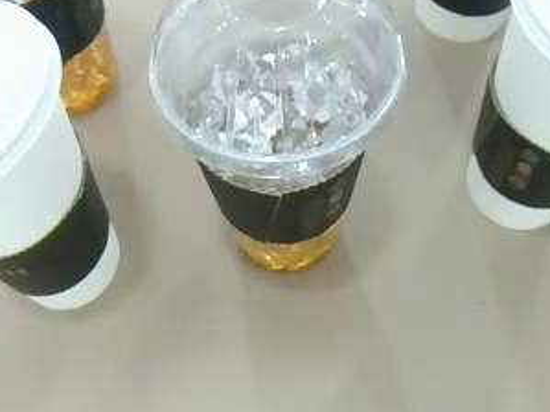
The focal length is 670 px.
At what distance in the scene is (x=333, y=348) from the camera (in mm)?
334

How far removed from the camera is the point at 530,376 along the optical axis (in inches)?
12.67

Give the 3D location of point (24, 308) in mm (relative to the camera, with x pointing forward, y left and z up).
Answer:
(353, 141, -53)

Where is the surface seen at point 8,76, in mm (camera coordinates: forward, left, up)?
(215, 92, 46)

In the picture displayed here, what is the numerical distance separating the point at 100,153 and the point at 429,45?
0.219 metres

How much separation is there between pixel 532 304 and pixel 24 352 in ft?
0.914

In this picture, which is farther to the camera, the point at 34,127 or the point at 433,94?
the point at 433,94

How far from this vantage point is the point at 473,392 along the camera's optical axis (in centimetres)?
32.0

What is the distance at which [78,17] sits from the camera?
0.336 m

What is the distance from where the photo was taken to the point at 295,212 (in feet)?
0.882

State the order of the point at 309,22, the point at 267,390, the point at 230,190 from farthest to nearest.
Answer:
1. the point at 267,390
2. the point at 230,190
3. the point at 309,22

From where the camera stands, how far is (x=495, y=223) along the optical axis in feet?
1.190

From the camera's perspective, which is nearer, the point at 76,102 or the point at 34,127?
the point at 34,127

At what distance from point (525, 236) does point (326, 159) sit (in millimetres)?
189

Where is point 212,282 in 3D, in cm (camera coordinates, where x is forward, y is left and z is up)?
(35.4, 3.4, -4.0)

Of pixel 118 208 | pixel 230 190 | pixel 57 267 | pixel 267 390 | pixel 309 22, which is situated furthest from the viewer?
pixel 118 208

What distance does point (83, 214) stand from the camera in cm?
29.1

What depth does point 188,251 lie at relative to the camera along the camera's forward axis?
1.191 ft

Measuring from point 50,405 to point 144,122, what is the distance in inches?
6.90

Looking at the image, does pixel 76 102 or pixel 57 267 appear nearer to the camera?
pixel 57 267

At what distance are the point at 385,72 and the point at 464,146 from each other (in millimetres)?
181

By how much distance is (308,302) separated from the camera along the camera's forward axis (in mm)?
346
